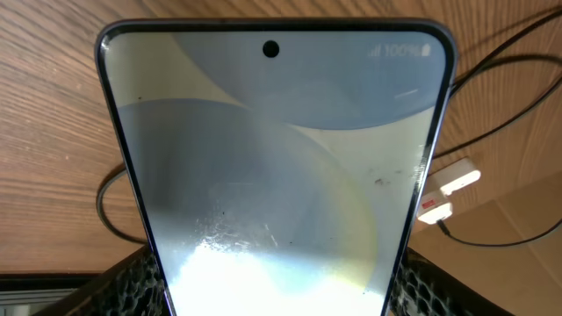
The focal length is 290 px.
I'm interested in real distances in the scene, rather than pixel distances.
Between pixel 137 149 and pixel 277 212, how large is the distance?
0.038m

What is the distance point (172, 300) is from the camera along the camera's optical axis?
9.6cm

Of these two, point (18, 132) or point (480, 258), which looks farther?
point (480, 258)

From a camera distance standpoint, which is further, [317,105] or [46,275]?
[46,275]

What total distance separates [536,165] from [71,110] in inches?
29.68

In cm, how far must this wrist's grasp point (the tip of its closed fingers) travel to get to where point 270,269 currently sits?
0.9

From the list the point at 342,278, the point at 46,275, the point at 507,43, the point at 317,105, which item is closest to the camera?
the point at 317,105

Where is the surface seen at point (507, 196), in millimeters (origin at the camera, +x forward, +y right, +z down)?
(717, 574, 96)

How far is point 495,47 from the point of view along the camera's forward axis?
23.4 centimetres

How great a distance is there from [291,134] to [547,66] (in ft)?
1.139

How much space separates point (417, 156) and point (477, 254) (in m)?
0.821

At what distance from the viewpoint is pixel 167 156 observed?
0.069 m

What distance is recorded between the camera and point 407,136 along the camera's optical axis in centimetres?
6.4

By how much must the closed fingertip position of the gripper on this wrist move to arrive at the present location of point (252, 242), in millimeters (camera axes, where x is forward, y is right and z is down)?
(-13, -7, -10)

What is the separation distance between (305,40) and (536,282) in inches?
33.83

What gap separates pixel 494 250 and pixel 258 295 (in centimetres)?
81.5

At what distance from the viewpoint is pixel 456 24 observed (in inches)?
7.89

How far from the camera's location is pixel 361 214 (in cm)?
7.5

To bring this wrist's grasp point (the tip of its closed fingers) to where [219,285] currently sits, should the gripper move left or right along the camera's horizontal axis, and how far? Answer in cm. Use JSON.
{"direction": "left", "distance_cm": 1.9}

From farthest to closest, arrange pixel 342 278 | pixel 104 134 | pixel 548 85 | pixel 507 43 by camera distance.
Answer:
pixel 548 85, pixel 507 43, pixel 104 134, pixel 342 278

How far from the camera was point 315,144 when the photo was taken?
6.6cm

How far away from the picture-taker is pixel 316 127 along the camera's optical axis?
0.064 m

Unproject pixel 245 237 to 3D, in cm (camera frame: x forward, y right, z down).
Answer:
(8.1, -1.0, 2.2)

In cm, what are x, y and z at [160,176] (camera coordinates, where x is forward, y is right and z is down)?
(7.2, -3.1, 0.5)

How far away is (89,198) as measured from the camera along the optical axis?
248 millimetres

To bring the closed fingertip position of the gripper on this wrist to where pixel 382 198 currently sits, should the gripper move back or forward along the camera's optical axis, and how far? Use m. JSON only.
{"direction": "back", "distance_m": 0.023}

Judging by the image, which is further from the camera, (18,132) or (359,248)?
(18,132)
